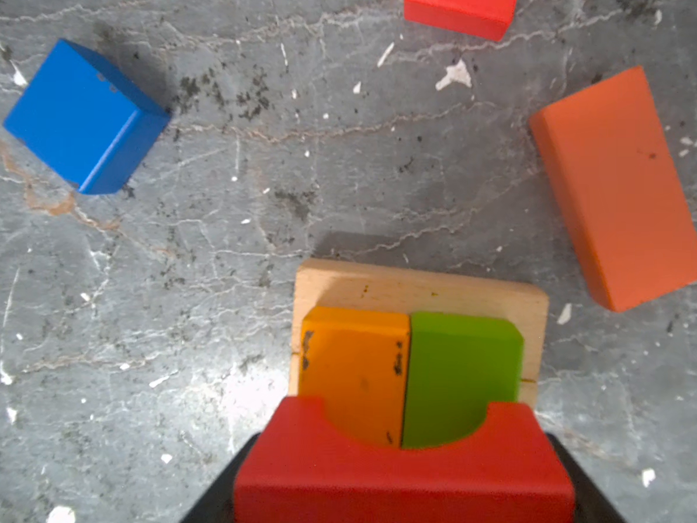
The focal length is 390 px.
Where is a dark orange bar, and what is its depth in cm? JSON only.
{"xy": [618, 185], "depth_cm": 11.1}
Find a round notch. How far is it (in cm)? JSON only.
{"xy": [406, 427], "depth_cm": 10.4}
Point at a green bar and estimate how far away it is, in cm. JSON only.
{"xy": [459, 368], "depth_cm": 10.2}
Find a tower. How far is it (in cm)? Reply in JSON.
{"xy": [421, 290], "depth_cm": 11.6}
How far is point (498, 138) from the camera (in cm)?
12.5
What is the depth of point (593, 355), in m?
0.131
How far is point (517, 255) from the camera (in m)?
0.128
